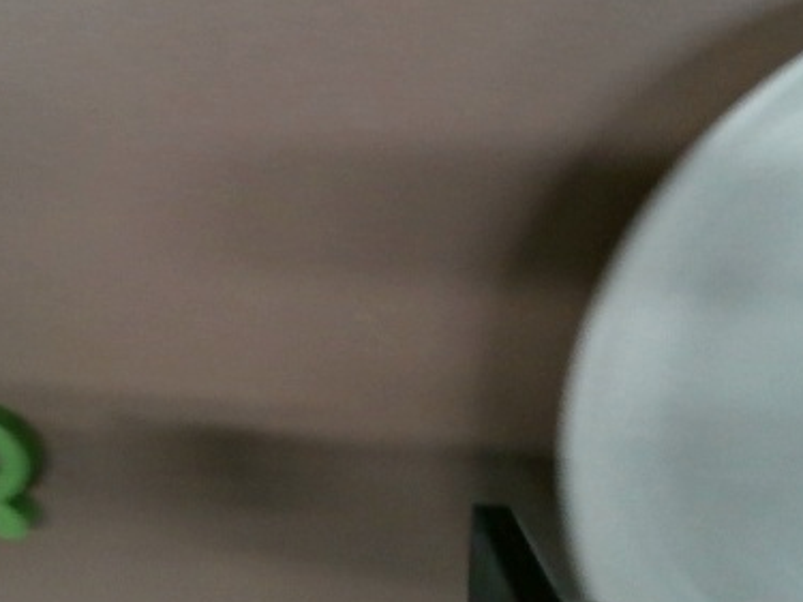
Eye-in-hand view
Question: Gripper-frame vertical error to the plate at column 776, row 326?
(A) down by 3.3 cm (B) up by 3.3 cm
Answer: (B) up by 3.3 cm

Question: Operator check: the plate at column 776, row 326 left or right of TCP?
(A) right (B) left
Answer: (A) right

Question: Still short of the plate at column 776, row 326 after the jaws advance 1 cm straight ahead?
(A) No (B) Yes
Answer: (B) Yes

